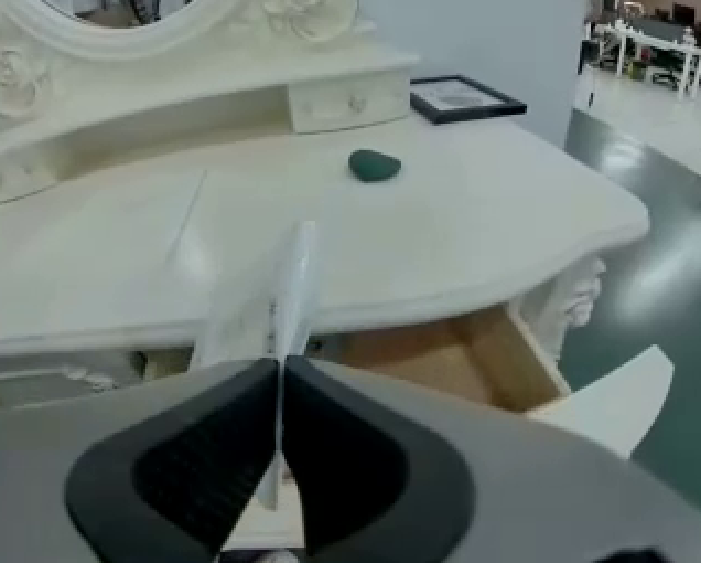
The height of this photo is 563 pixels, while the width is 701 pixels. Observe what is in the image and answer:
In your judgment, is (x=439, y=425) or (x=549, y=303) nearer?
(x=439, y=425)

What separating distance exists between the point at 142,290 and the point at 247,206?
12.6 cm

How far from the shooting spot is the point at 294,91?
37.2 cm

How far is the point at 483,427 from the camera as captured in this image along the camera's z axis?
0.253ft

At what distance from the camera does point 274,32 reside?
15.49 inches

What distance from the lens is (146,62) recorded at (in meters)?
0.367

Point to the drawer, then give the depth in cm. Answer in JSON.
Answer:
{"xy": [479, 356], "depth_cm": 32.2}

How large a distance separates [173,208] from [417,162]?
266 millimetres

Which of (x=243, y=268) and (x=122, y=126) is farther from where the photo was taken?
(x=122, y=126)

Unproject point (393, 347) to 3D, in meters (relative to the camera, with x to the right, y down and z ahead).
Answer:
(0.043, 0.067, 0.345)

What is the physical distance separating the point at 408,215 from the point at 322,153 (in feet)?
0.519

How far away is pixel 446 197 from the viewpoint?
0.293 m

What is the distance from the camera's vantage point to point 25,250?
265 millimetres

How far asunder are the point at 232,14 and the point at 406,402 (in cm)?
52.3

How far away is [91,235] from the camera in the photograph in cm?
28.0

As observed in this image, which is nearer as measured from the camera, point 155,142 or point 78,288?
point 78,288

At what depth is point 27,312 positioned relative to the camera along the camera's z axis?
0.208 meters

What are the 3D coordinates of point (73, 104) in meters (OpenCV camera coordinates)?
(-0.441, -0.264, 0.368)

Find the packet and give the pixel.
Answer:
(285,299)
